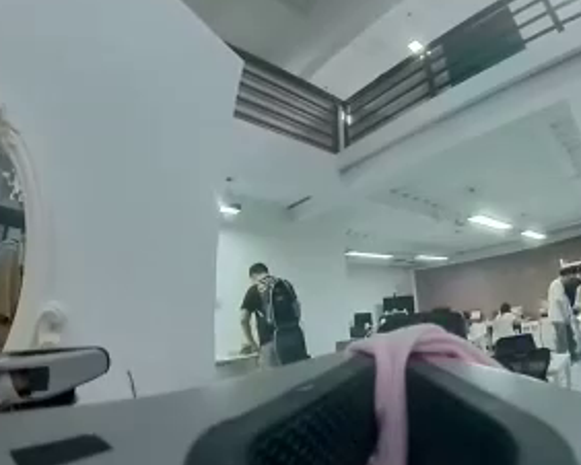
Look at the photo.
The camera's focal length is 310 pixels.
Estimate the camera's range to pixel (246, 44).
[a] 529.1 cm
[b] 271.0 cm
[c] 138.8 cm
a
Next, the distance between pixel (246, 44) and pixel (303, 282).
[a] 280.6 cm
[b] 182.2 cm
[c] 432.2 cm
c
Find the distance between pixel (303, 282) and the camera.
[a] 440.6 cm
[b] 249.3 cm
a
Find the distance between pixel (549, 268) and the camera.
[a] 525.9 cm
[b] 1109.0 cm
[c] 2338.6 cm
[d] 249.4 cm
a
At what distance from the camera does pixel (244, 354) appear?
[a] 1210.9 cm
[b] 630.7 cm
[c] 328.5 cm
c
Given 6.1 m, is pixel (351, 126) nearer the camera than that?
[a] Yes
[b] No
a
